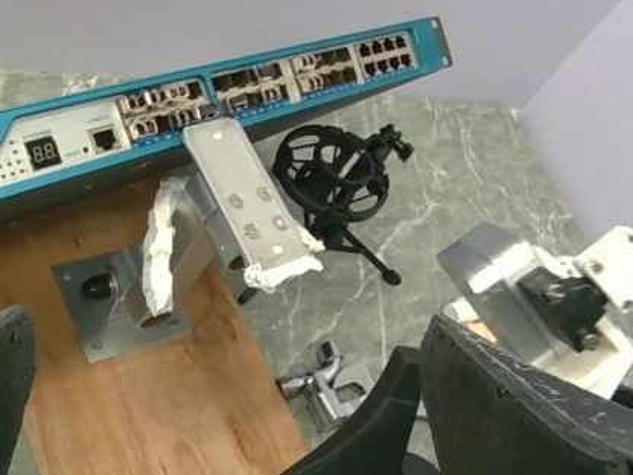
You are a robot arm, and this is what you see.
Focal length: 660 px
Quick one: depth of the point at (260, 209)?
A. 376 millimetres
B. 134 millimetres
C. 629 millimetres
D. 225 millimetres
A. 376 millimetres

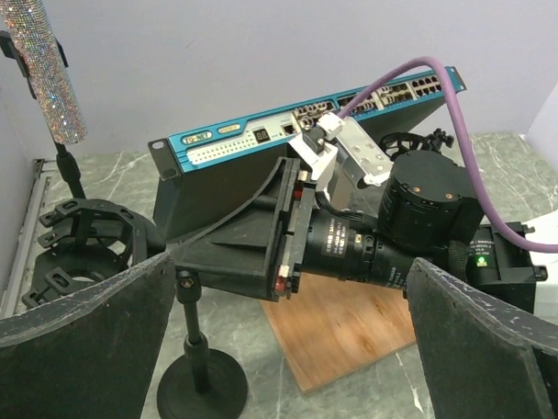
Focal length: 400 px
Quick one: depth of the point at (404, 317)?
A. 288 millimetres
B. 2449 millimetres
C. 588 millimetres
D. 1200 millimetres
C. 588 millimetres

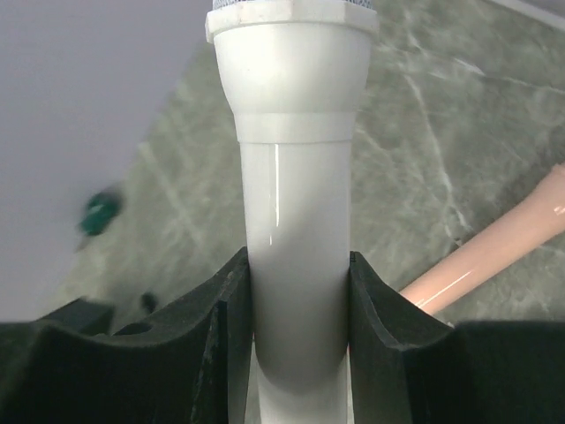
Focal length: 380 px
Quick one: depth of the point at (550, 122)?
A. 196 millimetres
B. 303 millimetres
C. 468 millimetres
B. 303 millimetres

